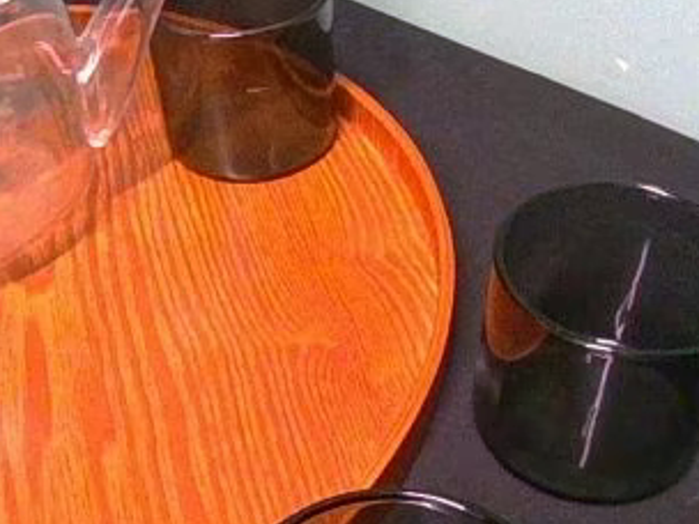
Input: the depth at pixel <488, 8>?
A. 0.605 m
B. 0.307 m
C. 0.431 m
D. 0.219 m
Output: C. 0.431 m
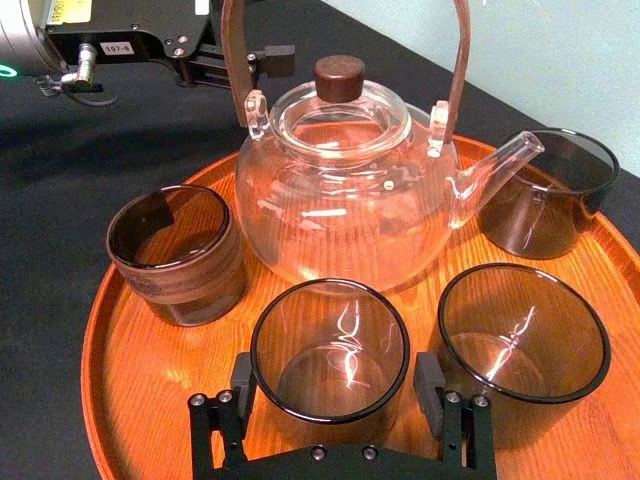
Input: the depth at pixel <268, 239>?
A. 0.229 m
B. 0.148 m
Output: A. 0.229 m
